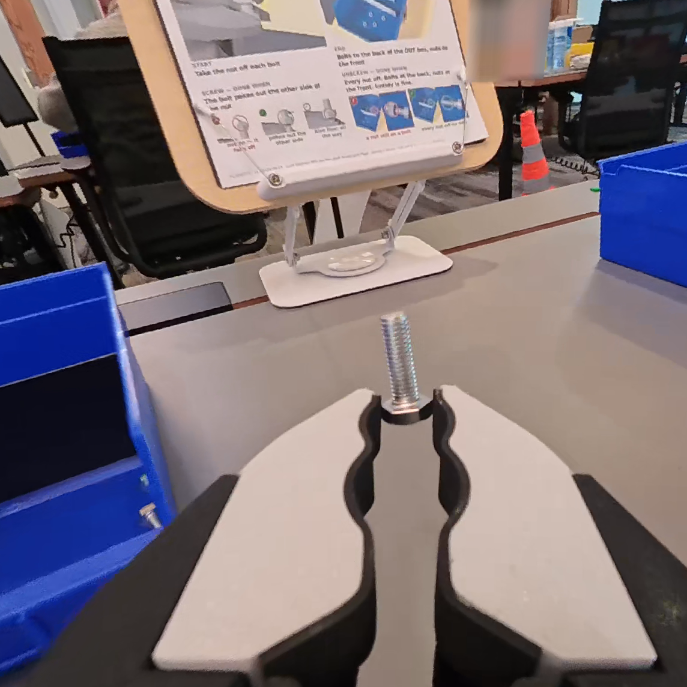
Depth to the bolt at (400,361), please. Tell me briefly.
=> The bolt at (400,361) is at a depth of 0.130m.
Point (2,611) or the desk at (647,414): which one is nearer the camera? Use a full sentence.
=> In the depth comparison of point (2,611) and the desk at (647,414), the closer one is point (2,611).
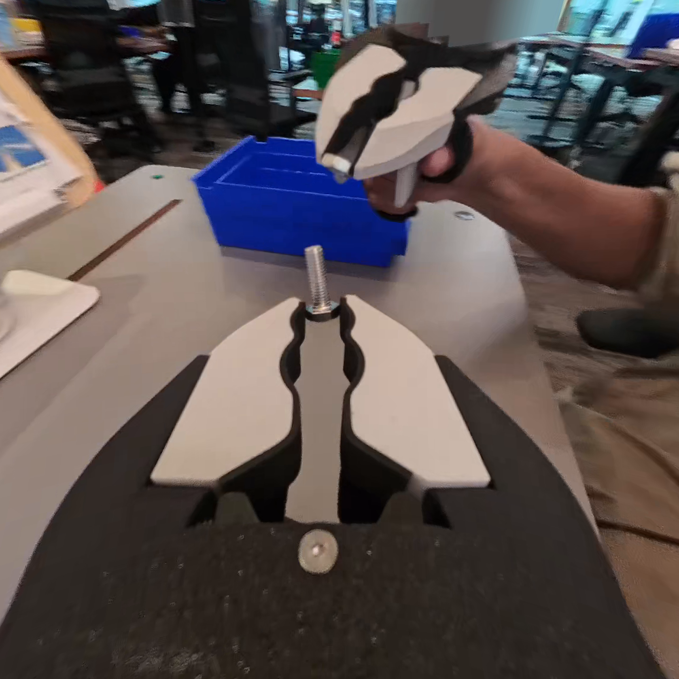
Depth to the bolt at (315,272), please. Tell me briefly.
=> The bolt at (315,272) is at a depth of 0.128m.
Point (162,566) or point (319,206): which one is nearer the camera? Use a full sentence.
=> In the depth comparison of point (162,566) and point (319,206), the closer one is point (162,566).
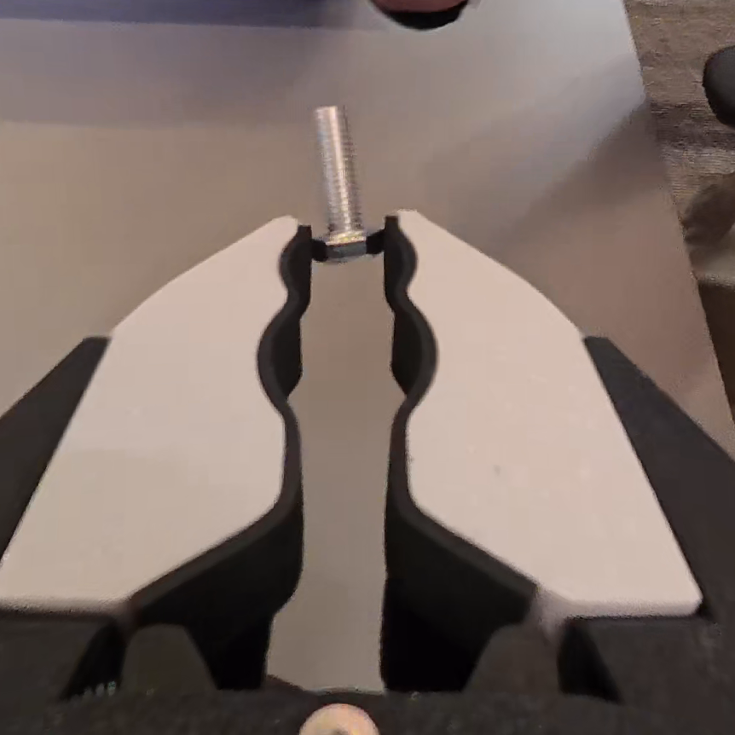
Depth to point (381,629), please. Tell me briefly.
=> Point (381,629) is at a depth of 0.229m.
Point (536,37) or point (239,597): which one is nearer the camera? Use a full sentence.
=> In the depth comparison of point (536,37) and point (239,597), the closer one is point (239,597).
